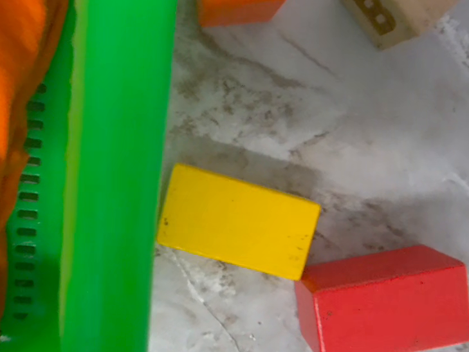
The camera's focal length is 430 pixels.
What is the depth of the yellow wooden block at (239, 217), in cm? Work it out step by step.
Actual size ≈ 3.0 cm
Opposite edges: (226, 263), (249, 183)
Size in pixels = sqrt((249 - 226)^2 + (263 - 183)^2) = 83 px
Depth = focal length * actual size / size in pixels = 430 * 3.0 / 83 = 15.5 cm
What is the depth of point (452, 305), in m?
0.158
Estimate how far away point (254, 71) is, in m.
0.175
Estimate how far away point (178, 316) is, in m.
0.183
